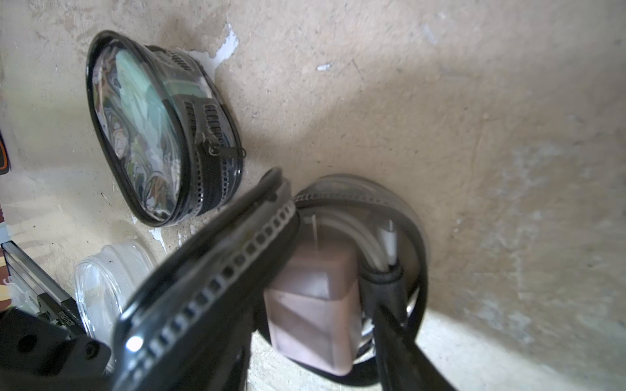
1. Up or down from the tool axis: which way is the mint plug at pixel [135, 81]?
up
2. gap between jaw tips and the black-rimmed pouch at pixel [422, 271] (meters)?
approx. 0.051 meters
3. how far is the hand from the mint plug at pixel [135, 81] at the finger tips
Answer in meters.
approx. 0.143 meters
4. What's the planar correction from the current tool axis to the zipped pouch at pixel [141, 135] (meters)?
0.099 meters to the left, 0.060 meters up
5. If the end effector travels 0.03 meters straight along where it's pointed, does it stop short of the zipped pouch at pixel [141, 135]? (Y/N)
Y
